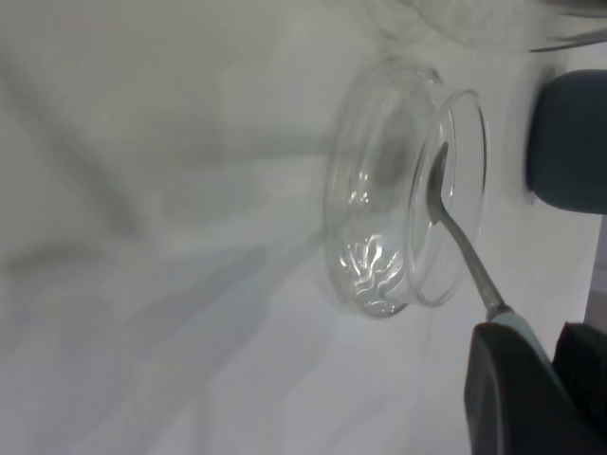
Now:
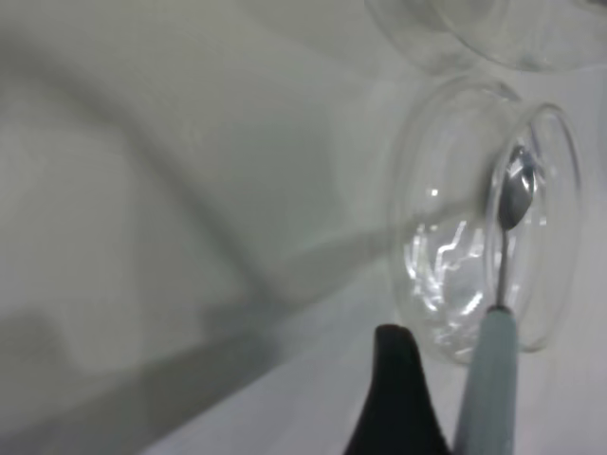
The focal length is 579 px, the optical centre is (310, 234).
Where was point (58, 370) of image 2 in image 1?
[34, 206]
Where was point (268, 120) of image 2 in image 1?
[245, 32]
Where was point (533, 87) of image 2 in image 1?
[454, 80]
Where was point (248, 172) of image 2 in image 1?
[221, 75]
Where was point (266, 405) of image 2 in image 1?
[206, 299]
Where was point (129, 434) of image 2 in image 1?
[86, 289]
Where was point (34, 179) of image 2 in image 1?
[43, 16]
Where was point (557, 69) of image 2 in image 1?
[474, 71]
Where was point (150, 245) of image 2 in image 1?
[130, 114]
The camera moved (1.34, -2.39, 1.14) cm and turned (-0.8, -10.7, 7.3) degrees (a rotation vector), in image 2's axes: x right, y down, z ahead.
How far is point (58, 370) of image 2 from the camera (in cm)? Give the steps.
In image 1: (34, 206)
Lens distortion: small
Without the rotation = (34, 206) rotated by (0.8, 10.7, -7.3) degrees = (155, 226)
Shift in y = 226 − 370 = -144 px
Pixels from centre = 226 − 234 = -8 px
Depth = (focal length × move down − pixels from centre × move ahead) ÷ shift = (579 × (-2.39) − (-8) × 1.14) ÷ (-144) = (-1383.81 − (-9.12)) ÷ (-144) = -1374.69 ÷ (-144) = 9.5 cm
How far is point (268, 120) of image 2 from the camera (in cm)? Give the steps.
In image 1: (245, 32)
Lens distortion: small
Without the rotation = (245, 32) rotated by (0.8, 10.7, -7.3) degrees = (328, 27)
Shift in y = 27 − 120 = -93 px
Pixels from centre = 27 − 234 = -207 px
Depth = (focal length × move down − pixels from centre × move ahead) ÷ shift = (579 × (-2.39) − (-207) × 1.14) ÷ (-93) = (-1383.81 − (-235.98)) ÷ (-93) = -1147.83 ÷ (-93) = 12.3 cm
